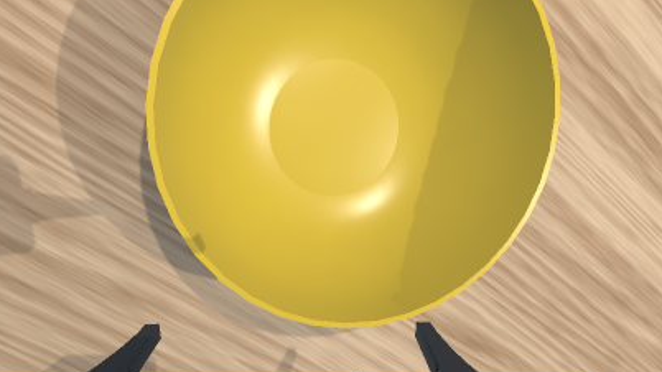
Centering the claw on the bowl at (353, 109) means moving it 3.2 centimetres right and 6.5 centimetres up.
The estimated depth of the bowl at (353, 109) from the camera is 24.8 centimetres.
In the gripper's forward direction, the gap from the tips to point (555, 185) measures 17.8 centimetres.
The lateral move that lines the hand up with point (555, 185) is 17.9 centimetres right.
